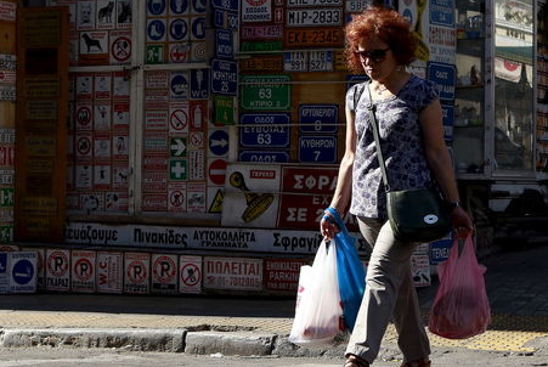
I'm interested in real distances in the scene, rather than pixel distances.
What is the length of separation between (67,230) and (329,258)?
6.48 meters

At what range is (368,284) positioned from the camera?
259 inches

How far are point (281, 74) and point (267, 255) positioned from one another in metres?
1.71

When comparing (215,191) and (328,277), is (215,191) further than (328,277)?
Yes

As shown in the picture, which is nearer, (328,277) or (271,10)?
(328,277)

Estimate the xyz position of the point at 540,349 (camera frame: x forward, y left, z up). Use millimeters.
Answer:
(8686, -1721, -1072)

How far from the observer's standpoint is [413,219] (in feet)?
20.9

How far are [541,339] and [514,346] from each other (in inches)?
11.7

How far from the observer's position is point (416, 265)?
36.0ft

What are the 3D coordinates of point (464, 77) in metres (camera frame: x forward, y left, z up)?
(11.98, -1.72, 0.96)

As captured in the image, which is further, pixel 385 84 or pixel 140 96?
pixel 140 96

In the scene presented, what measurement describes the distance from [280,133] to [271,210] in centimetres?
74

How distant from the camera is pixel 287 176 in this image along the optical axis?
11800 millimetres

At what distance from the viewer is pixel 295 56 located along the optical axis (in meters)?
12.0

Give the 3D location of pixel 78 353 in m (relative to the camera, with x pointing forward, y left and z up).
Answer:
(9.22, 1.36, -1.18)

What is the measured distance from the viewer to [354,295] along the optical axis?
6.86m

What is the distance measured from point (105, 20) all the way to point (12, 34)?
905 mm

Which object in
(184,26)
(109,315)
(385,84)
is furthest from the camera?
(184,26)

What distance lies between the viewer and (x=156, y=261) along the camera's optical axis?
11.9 m

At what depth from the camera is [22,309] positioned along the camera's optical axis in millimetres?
11070

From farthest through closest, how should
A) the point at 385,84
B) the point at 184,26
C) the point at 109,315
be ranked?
1. the point at 184,26
2. the point at 109,315
3. the point at 385,84

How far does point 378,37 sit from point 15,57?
687 cm

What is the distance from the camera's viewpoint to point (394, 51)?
6624 mm
